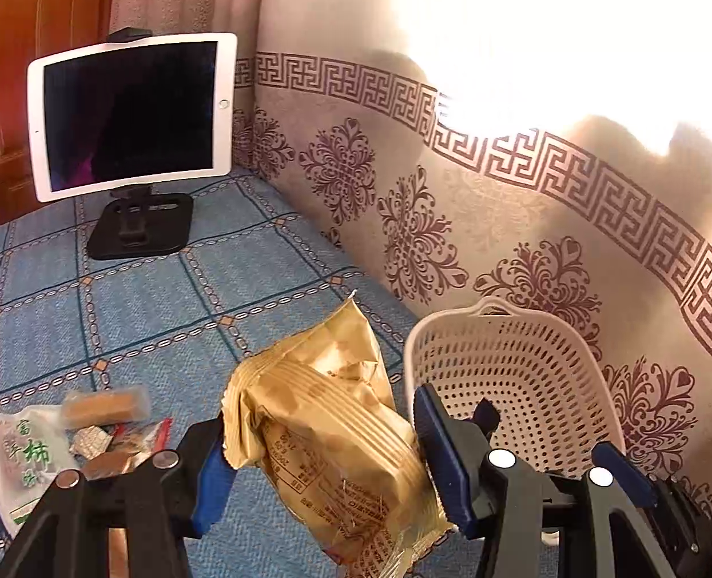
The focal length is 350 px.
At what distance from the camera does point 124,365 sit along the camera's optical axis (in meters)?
0.247

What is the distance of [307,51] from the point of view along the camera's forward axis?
1.167 ft

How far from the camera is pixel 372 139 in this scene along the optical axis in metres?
0.384

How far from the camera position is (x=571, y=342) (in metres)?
0.254

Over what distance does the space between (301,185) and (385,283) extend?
0.199 m

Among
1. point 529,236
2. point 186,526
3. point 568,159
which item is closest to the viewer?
point 186,526

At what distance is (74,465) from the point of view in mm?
165

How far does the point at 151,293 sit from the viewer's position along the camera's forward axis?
1.034ft

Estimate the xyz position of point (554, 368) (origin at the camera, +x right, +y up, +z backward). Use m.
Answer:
(0.175, -0.067, -0.268)

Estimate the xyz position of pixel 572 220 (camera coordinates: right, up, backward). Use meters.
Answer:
(0.175, 0.056, -0.241)

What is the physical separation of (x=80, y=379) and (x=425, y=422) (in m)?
0.284

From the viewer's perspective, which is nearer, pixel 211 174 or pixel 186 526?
pixel 186 526

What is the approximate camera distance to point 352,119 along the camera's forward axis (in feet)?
1.275

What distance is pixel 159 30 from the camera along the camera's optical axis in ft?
1.316

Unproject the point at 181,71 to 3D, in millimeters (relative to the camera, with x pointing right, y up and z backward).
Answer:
(-175, 230, -281)

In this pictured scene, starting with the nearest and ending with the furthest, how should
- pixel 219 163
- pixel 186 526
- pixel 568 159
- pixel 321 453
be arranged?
pixel 186 526
pixel 321 453
pixel 568 159
pixel 219 163

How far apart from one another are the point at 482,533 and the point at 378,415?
43 millimetres

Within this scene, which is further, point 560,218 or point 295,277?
point 295,277

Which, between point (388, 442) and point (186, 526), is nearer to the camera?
point (186, 526)

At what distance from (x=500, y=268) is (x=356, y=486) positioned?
257 mm

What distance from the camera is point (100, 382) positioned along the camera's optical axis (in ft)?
0.749

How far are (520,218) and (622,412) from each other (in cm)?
17.5

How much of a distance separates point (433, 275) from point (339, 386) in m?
0.236
